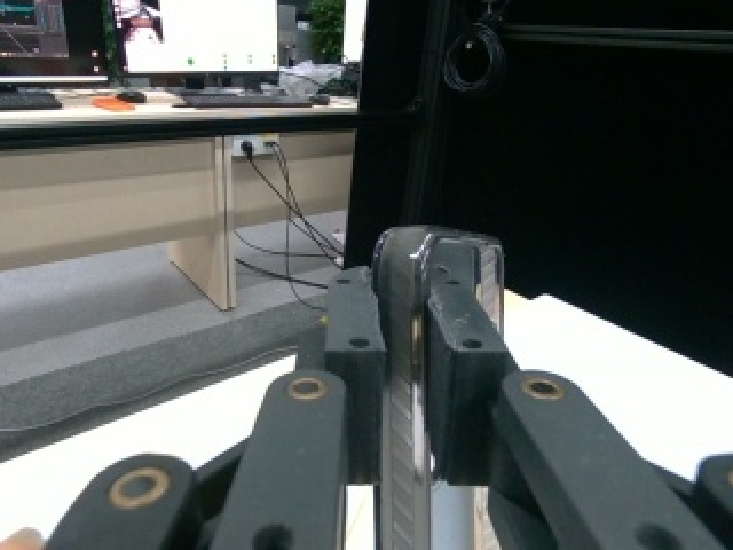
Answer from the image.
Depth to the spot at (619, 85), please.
1.14 metres
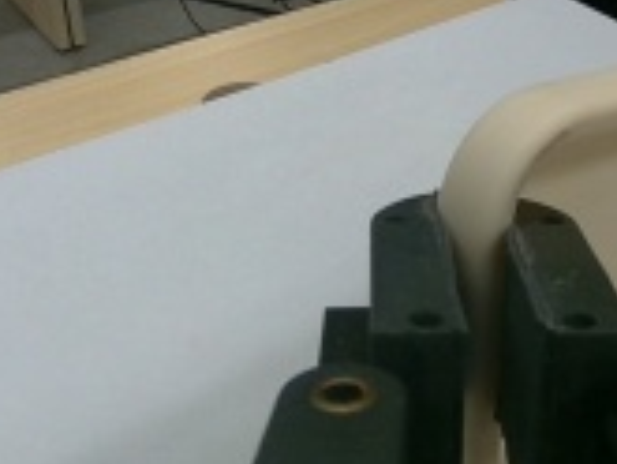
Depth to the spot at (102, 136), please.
0.42 metres
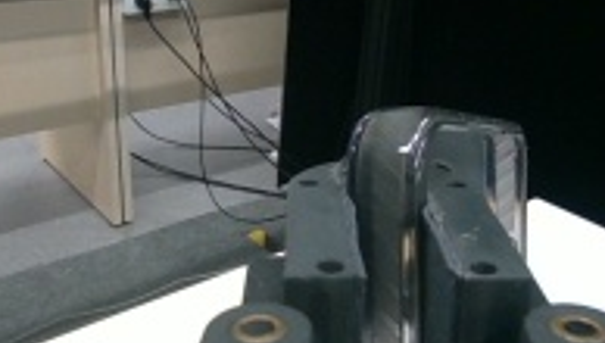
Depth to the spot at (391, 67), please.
1.55 metres
